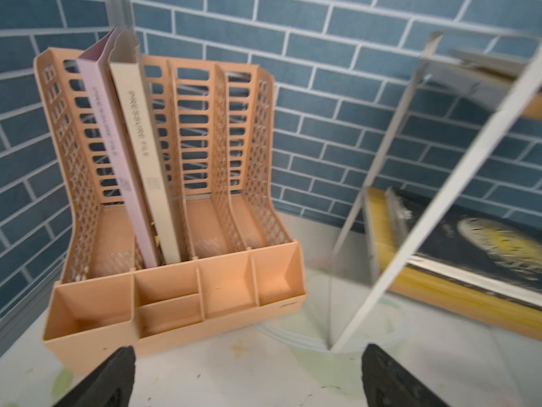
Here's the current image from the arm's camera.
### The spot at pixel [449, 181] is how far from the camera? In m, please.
~0.186 meters

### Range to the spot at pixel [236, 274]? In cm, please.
~37.1 centimeters

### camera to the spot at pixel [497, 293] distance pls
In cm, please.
~28.2 centimeters

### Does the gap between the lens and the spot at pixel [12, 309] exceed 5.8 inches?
Yes

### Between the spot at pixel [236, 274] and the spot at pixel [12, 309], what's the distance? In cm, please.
~38.1 centimeters

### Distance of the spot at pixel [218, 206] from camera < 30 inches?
Yes

